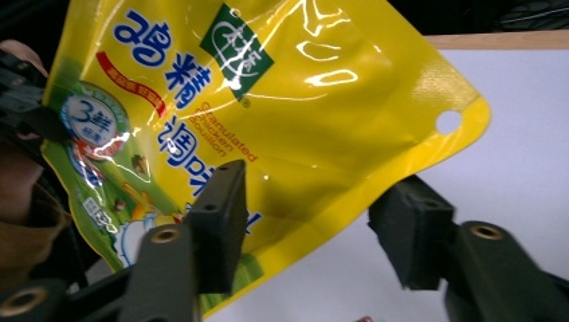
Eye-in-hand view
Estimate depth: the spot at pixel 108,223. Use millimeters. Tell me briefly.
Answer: Approximately 181 mm.
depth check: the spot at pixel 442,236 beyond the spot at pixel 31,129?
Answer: No
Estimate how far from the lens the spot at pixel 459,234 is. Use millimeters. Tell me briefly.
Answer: 69 mm or so.
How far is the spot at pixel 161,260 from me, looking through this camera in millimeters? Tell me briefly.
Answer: Close to 63 mm.
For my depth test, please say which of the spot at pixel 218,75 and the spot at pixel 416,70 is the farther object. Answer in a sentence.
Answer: I think the spot at pixel 218,75.
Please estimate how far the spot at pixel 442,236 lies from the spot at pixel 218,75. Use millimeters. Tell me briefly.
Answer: 100 mm
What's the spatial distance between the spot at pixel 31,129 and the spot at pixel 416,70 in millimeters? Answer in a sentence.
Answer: The distance is about 196 mm.
